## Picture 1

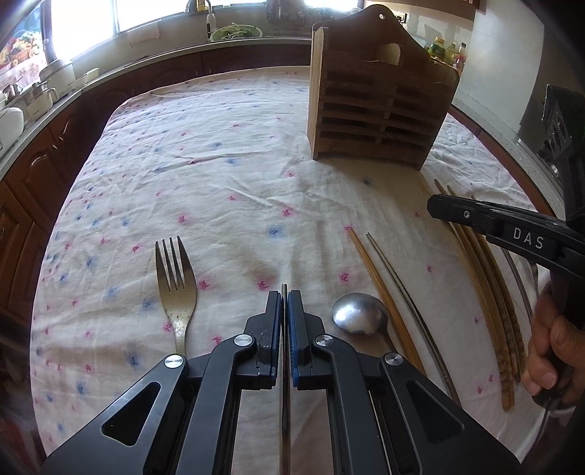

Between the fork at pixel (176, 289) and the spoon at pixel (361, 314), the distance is 12 cm.
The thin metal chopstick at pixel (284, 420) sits 10 cm from the camera.
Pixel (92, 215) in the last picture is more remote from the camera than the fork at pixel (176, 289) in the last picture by 4 cm.
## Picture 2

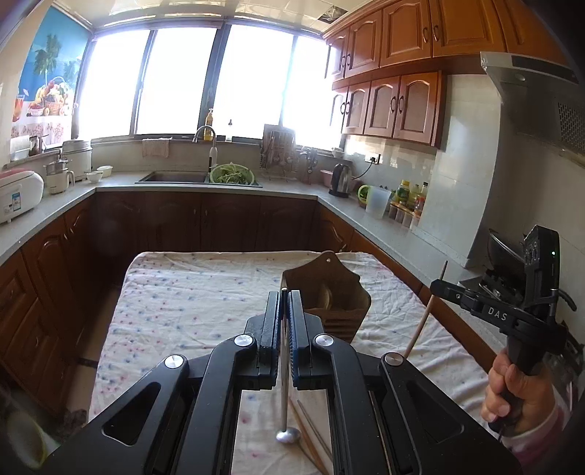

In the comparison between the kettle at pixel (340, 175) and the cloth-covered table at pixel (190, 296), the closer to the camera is the cloth-covered table.
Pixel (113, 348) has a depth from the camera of 29 cm.
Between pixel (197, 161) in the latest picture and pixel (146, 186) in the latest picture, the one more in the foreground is pixel (146, 186) in the latest picture.
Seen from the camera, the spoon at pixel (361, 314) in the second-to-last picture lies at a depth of 13 cm.
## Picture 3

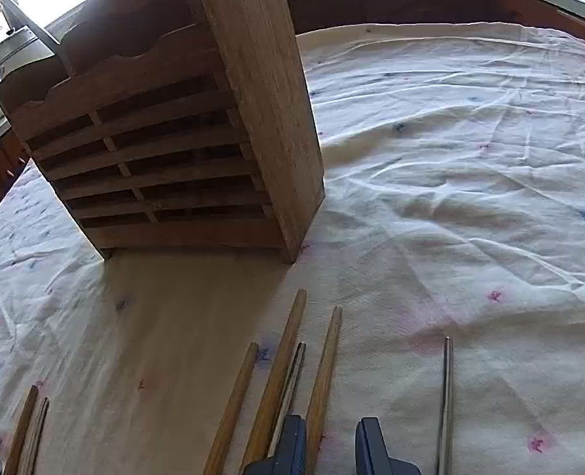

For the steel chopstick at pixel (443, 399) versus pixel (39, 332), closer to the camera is the steel chopstick at pixel (443, 399).
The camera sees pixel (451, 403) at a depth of 12 cm.
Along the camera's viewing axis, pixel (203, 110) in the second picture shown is 161 cm out.
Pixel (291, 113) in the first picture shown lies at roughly 29 cm from the camera.
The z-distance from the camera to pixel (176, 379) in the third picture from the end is 5 cm.
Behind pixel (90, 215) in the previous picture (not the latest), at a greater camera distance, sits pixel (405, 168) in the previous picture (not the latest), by 35 cm.
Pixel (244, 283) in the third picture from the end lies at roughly 14 cm from the camera.
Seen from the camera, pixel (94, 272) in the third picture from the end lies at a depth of 14 cm.
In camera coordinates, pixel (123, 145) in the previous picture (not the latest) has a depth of 139 cm.
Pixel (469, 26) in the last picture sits 40 cm from the camera.
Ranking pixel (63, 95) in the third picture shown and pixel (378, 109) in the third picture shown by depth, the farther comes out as pixel (378, 109) in the third picture shown.
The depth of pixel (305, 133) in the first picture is 26 cm.
